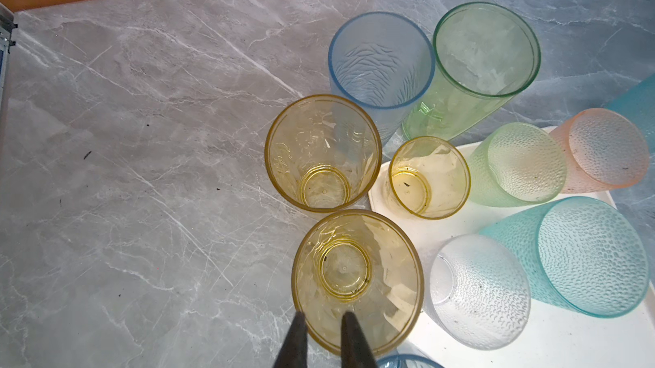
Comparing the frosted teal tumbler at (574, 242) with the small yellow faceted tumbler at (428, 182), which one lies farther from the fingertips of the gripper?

The small yellow faceted tumbler.

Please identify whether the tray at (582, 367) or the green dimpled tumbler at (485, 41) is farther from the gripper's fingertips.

The tray.

